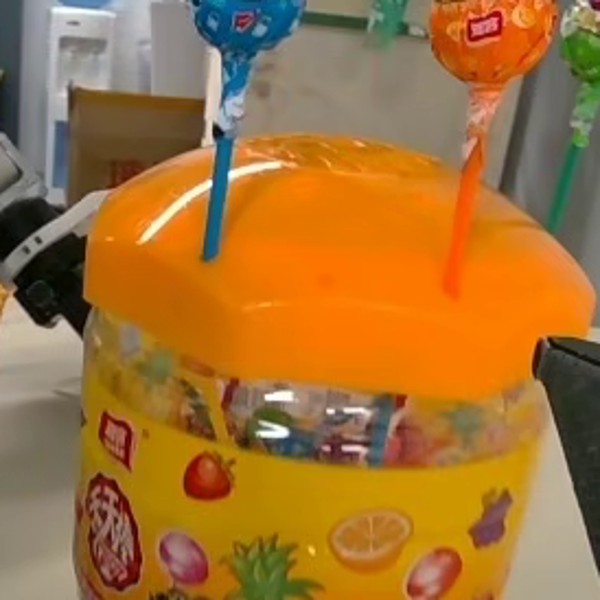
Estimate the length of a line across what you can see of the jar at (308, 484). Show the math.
Physical size ≈ 12.6 cm
Edge pixels: (79, 476), (528, 492)
Size in the image = √((528 − 79)² + (492 − 476)²) = 449 px
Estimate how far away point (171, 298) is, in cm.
21.4
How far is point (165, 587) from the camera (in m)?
0.23
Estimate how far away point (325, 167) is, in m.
0.23
